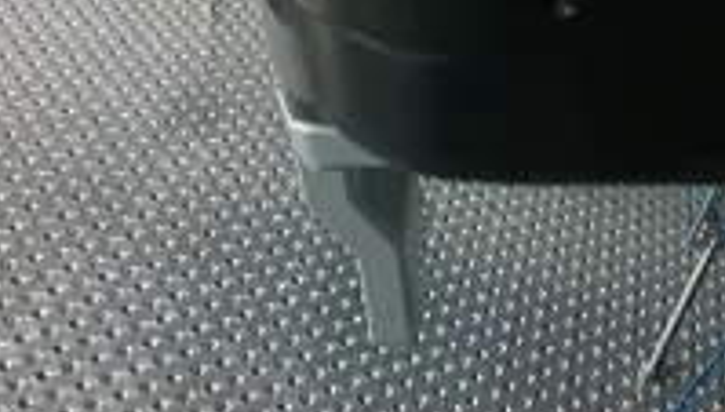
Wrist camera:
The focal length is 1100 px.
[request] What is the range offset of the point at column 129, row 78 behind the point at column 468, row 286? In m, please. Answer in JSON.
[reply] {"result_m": 0.109}
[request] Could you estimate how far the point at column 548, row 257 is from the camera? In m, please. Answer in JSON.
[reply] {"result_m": 0.750}
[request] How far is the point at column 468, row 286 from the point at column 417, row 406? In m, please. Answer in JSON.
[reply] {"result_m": 0.115}
